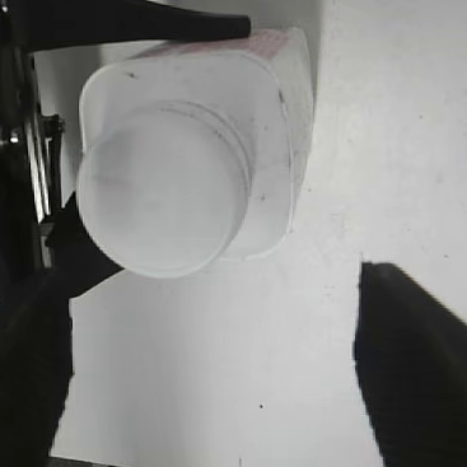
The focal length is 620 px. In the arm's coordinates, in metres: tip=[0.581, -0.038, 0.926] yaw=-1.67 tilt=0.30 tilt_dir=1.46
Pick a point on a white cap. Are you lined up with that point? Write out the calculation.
White cap: at (164, 174)
Going straight down, the gripper lands at: (256, 225)
Offset right in the picture ≈ -0.016 m
Offset up in the picture ≈ 0.021 m
Picture right, in the arm's axes = (cos(yaw), sin(yaw)) = (cos(-1.67), sin(-1.67)) = (-0.099, -0.995)
Picture up, in the arm's axes = (-sin(yaw), cos(yaw)) = (0.995, -0.099)
Move = offset right × picture right + offset up × picture up = -0.016 × (-0.099, -0.995) + 0.021 × (0.995, -0.099) = (0.022, 0.014) m
Target = tip + move = (0.581, -0.038) + (0.022, 0.014) = (0.603, -0.024) m
Length of the move = √(0.022² + 0.014²) = 0.026 m
Lined up (within 0.02 m)? 0.026 ≥ 0.02, so no
